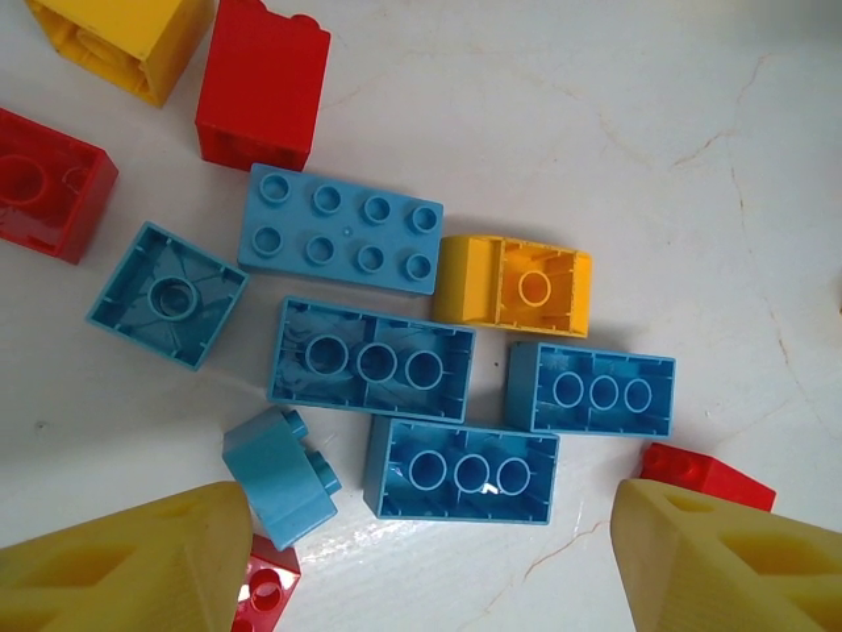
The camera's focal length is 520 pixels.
Input: To bring the blue lego near (171, 295) toward the blue brick near (320, 227), should the gripper drag it leftward in the image?
Output: no
Input: If this photo were flipped left-to-right, would the blue brick near (320, 227) be to the right or left of the blue lego near (171, 295)?
Output: left
Input: A graduated filter darkens the photo progressively toward its bottom edge. Which of the blue brick near (320, 227) or the red lego near (267, 58) gets darkened more?
Output: the blue brick
